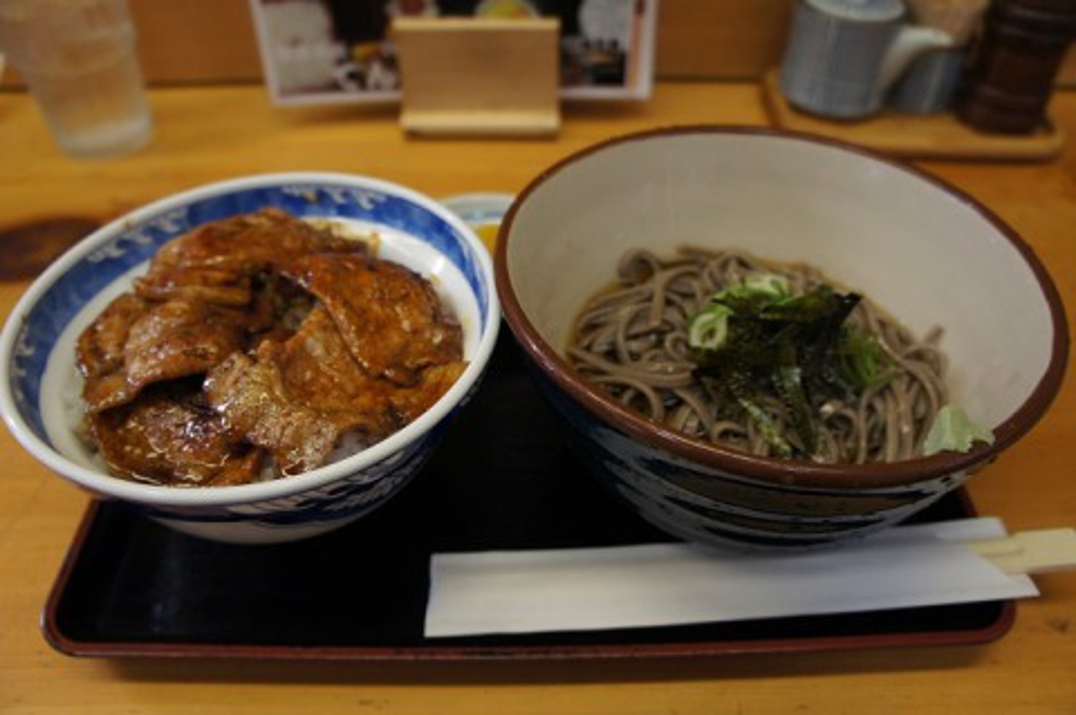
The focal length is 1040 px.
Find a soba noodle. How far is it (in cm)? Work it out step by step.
Position in the image: (687, 404)
Edges: (579, 319), (933, 413)
Apparent span = √((933 - 579)² + (413 - 319)²) = 366 px
Physical span ≈ 14.5 cm
Depth = focal length · physical span / apparent span = 1040 · 14.5 / 366 = 41.2 cm
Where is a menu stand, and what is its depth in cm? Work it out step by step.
Position in the image: (478, 75)
Edges: (400, 70), (559, 81)
Apparent span = √((559 - 400)² + (81 - 70)²) = 159 px
Physical span ≈ 8.7 cm
Depth = focal length · physical span / apparent span = 1040 · 8.7 / 159 = 56.9 cm
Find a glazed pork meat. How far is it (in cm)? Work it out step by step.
Position in the image: (261, 355)
Edges: (86, 391), (449, 314)
Apparent span = √((449 - 86)² + (391 - 314)²) = 371 px
Physical span ≈ 13.1 cm
Depth = focal length · physical span / apparent span = 1040 · 13.1 / 371 = 36.7 cm
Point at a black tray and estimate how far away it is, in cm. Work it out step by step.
Position in the image: (393, 565)
Edges: (57, 579), (1012, 606)
Apparent span = √((1012 - 57)² + (606 - 579)²) = 955 px
Physical span ≈ 33.7 cm
Depth = focal length · physical span / apparent span = 1040 · 33.7 / 955 = 36.7 cm
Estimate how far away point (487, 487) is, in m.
0.394
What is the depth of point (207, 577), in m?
0.367
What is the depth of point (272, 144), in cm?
58.6
